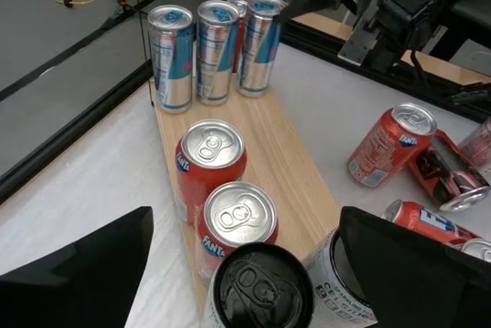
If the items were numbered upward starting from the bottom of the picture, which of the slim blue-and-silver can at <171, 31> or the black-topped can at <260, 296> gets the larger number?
The slim blue-and-silver can.
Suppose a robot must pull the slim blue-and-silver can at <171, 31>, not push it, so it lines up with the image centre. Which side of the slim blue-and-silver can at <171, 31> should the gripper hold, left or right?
Right.
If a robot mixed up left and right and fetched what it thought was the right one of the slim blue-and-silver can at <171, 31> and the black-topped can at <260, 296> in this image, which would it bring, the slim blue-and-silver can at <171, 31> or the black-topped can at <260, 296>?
The slim blue-and-silver can.
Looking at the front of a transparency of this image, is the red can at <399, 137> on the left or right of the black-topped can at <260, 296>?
Right.
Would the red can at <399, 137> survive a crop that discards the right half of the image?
No.
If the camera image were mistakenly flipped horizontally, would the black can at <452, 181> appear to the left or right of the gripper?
Left.
